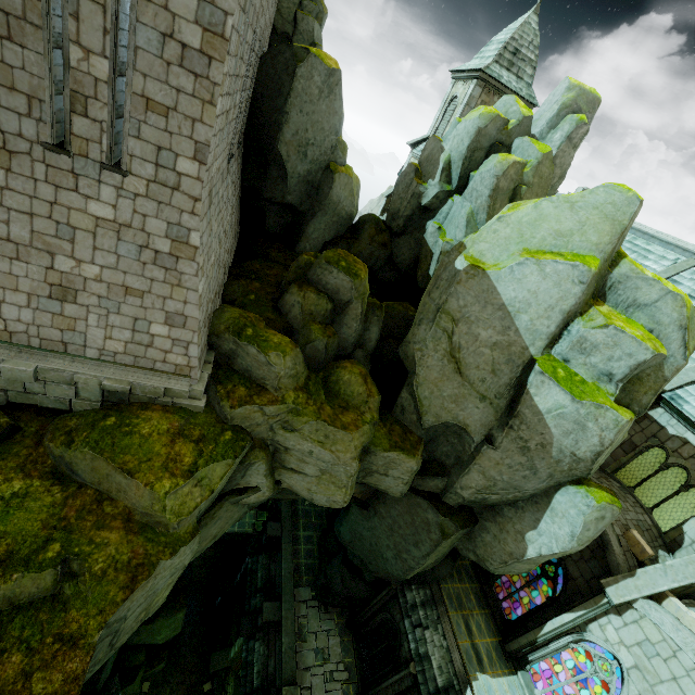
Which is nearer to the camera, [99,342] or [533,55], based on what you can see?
[99,342]

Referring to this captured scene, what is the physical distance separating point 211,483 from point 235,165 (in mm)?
12023

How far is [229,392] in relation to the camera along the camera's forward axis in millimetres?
10117

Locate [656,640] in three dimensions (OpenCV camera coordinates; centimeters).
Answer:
(1000, 947, 1124)

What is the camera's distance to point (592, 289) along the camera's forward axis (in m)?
10.1

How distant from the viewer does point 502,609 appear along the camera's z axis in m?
16.6

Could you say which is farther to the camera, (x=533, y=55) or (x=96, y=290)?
(x=533, y=55)

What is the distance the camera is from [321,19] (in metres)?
17.6

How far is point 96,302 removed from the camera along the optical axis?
26.7ft

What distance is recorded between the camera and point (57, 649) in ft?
19.2

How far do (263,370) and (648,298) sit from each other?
38.0 feet

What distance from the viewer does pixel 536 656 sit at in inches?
570

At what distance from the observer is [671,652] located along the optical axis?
10859 millimetres

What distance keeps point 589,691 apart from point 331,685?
58.8ft

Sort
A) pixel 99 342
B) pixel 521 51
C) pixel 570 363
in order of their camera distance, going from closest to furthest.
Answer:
pixel 99 342 → pixel 570 363 → pixel 521 51

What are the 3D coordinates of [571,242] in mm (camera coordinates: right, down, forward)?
(6715, -3138, 10406)

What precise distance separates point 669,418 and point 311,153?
773 inches

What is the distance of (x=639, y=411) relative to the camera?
10602mm

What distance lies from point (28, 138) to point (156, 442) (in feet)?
22.1

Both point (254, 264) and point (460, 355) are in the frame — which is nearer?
point (460, 355)

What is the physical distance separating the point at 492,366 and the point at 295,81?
13.2 m

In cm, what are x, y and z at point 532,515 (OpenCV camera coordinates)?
(619, 561, 1162)

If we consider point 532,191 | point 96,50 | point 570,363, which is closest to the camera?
point 96,50
